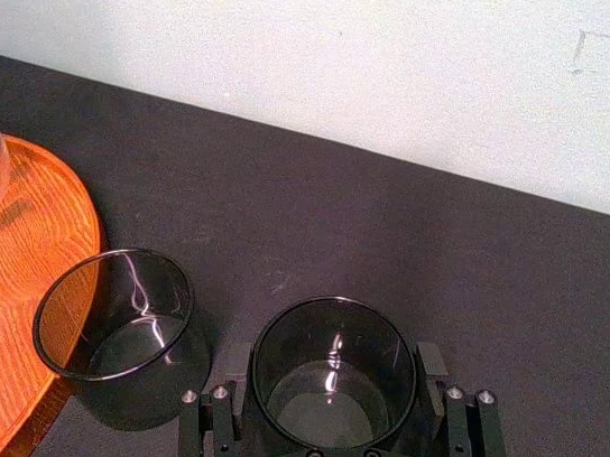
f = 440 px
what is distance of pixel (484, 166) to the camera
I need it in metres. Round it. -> ~0.34m
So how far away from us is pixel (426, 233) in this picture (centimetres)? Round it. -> ~30cm
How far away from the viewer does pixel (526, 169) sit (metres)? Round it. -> ~0.33m
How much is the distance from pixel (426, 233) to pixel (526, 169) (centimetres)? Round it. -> ~10cm
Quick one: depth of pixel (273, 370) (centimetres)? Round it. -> ~19cm
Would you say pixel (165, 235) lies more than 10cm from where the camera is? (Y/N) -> Y
